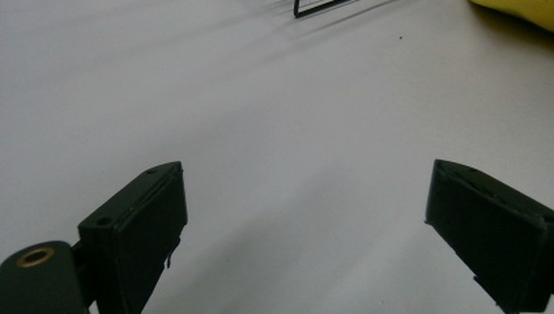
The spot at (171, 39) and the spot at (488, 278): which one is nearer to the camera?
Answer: the spot at (488, 278)
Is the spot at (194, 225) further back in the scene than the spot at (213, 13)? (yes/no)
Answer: no
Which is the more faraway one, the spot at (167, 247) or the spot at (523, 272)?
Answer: the spot at (167, 247)
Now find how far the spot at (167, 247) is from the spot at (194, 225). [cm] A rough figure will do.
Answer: roughly 6 centimeters
